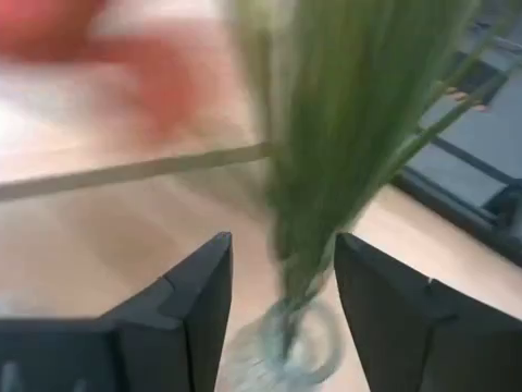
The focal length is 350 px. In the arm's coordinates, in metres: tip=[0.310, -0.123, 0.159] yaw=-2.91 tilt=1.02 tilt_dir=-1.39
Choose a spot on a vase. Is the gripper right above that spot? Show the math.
Vase: at (256, 368)
Where the gripper would land: (240, 374)
Offset right in the picture: about 0.011 m
Offset up in the picture: about 0.004 m
Picture right, in the arm's axes = (cos(yaw), sin(yaw)) = (cos(-2.91), sin(-2.91)) = (-0.973, -0.230)
Picture up, in the arm's axes = (-sin(yaw), cos(yaw)) = (0.230, -0.973)
Move = offset right * picture right + offset up * picture up = 0.011 * (-0.973, -0.230) + 0.004 * (0.230, -0.973) = (-0.010, -0.006) m
Goal = tip + move = (0.310, -0.123) + (-0.010, -0.006) = (0.300, -0.129) m
Distance to move = sqrt((-0.010)^2 + (-0.006)^2) = 0.012 m
Lined up (within 0.02 m)? 0.012 < 0.02, so yes
